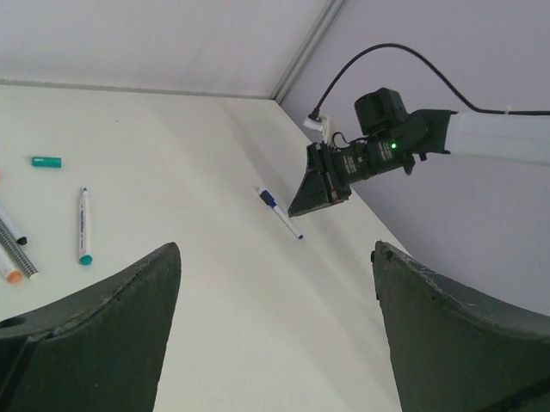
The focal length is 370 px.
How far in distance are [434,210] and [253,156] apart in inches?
15.91

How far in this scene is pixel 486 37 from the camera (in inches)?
26.34

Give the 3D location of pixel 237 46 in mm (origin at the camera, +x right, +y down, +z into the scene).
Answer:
(-78, -328, 763)

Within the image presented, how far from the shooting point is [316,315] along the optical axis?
20.57 inches

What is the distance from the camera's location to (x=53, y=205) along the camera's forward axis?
0.430 metres

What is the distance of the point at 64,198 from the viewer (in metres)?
0.444

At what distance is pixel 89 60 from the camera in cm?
59.2

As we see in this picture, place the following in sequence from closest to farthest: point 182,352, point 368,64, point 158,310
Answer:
point 158,310 < point 182,352 < point 368,64

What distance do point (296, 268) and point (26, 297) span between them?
0.344 meters

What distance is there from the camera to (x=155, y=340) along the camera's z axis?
11.9 cm

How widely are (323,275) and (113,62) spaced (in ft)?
1.622

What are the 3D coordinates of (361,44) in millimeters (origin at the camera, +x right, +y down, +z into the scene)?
(195, -363, 824)

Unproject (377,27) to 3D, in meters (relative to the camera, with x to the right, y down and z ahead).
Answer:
(0.222, -0.388, 0.795)

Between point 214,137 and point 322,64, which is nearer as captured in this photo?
point 214,137

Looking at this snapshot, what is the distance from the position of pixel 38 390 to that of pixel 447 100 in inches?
31.92

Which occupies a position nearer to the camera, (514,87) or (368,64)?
(514,87)

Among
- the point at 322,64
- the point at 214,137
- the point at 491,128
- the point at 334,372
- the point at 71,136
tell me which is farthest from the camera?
the point at 322,64

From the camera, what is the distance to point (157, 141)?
599mm

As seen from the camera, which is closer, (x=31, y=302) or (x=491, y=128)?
(x=31, y=302)

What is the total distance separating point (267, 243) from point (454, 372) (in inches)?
19.40

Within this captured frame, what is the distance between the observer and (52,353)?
0.066m

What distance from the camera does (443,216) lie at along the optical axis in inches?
30.59

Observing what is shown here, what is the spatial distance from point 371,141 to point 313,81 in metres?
0.426
